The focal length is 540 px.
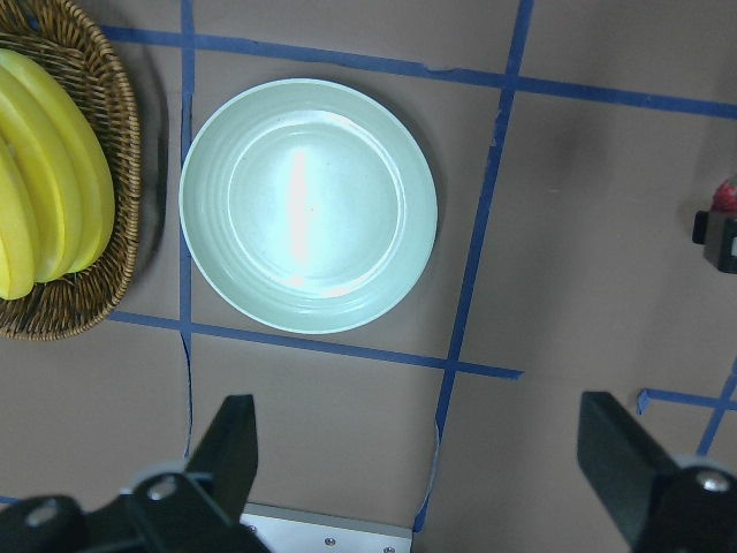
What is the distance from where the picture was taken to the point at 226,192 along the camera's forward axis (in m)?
0.420

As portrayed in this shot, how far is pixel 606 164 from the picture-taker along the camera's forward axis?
0.403 meters

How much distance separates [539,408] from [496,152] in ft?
0.757

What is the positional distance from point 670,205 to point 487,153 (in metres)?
0.146

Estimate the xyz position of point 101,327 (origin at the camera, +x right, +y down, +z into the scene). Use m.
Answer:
(-0.247, 0.047, 0.482)

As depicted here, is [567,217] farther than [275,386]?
No

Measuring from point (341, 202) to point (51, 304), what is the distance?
26.4 cm

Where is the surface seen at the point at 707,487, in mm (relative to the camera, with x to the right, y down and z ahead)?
(60, 38, 97)

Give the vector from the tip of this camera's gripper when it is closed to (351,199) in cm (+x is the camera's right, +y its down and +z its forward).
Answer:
(-3.1, -9.7, 25.9)

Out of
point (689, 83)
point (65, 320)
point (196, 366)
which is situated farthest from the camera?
point (196, 366)

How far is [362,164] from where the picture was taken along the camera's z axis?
0.407 meters

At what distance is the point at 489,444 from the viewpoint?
0.497 meters

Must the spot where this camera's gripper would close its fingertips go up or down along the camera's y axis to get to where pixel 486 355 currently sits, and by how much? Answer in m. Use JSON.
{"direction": "down", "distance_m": 0.031}

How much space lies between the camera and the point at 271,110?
1.283 ft

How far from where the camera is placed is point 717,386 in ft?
1.513

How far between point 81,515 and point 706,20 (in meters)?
0.443

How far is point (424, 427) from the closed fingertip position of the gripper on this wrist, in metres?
0.354

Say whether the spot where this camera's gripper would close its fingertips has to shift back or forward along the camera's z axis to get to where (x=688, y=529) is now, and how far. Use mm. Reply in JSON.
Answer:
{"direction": "back", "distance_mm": 79}

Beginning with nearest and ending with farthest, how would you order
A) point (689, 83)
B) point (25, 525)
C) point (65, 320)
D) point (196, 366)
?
point (25, 525), point (689, 83), point (65, 320), point (196, 366)

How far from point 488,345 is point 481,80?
21.5 cm

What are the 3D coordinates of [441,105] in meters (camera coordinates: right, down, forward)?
(0.047, -0.125, 0.396)

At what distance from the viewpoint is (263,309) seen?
44.0cm

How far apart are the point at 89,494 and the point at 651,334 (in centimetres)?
56.4

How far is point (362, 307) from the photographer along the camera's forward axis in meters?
0.437

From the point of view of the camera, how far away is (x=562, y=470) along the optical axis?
1.649ft

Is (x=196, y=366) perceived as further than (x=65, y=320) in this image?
Yes
